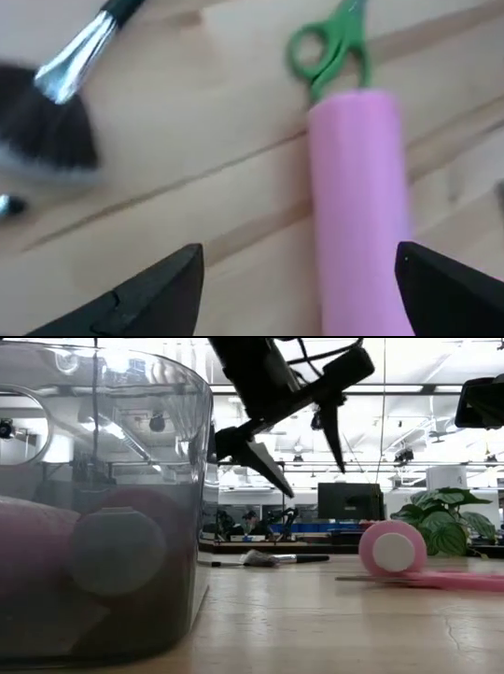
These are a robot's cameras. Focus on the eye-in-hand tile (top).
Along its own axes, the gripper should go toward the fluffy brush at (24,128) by 115mm left and 28mm up.
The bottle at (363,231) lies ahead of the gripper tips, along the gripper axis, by 61mm.
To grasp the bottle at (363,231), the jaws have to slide right.
